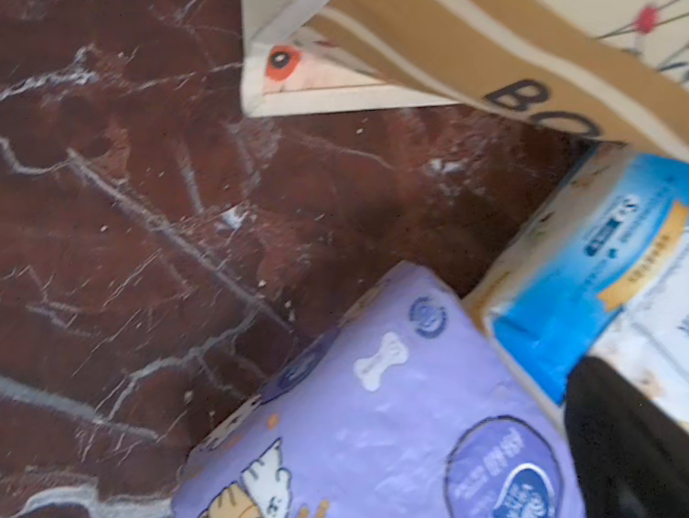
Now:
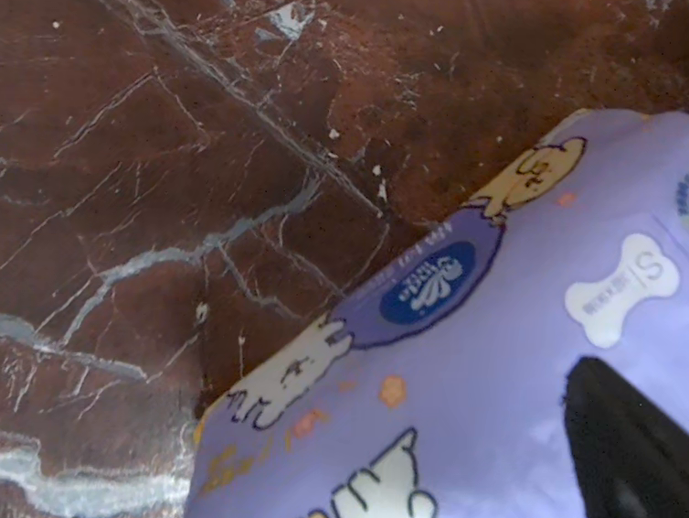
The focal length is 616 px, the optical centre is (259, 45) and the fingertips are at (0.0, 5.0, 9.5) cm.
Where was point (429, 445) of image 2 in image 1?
[288, 445]
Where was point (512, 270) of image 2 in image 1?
[332, 355]
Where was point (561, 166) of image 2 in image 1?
[372, 297]
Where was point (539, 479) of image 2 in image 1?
[340, 459]
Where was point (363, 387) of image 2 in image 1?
[260, 421]
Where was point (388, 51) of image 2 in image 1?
[292, 232]
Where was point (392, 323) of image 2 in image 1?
[279, 388]
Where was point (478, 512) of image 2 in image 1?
[310, 477]
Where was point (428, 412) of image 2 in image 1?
[288, 429]
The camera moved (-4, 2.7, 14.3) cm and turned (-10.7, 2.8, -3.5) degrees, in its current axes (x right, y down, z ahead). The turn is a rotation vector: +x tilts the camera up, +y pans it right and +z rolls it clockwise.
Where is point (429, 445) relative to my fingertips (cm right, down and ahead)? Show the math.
Match in image 1: (288, 445)
Lens distortion: small
With the camera's turn undone = (288, 445) rotated by (10.7, -2.8, 3.5) degrees = (238, 298)
Parallax in x = 238 - 429 = -191 px
Pixels from centre = 238 - 259 = -21 px
Depth = (focal length * move right - pixels from centre * move ahead) / parallax = (616 * (-4) - (-21) * 14.3) / (-191) = (-2464 - (-300.3)) / (-191) = -2163.7 / (-191) = 11.3 cm
Right of the camera ≈ 3.1 cm
Down from the camera ≈ 6.9 cm
Offset = (right, down, depth) - fingertips = (3.1, 6.9, 11.3) - (0.0, 5.0, 9.5) = (3.1, 1.9, 1.8) cm
Between the fingers? no
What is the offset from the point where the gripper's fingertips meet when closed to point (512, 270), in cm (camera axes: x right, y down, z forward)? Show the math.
Match in image 1: (332, 355)
Lens distortion: small
With the camera's turn undone = (332, 355) rotated by (10.7, -2.8, 3.5) degrees = (283, 224)
Parallax in x = 283 - 512 = -229 px
Pixels from centre = 283 - 259 = 24 px
Depth = (focal length * move right - pixels from centre * move ahead) / parallax = (616 * (-4) - 24 * 14.3) / (-229) = (-2464 - 343.2) / (-229) = -2807.2 / (-229) = 12.3 cm
Right of the camera ≈ 5.0 cm
Down from the camera ≈ 4.2 cm
Offset = (right, down, depth) - fingertips = (5.0, 4.2, 12.3) - (0.0, 5.0, 9.5) = (5.0, -0.8, 2.8) cm
Between the fingers? no
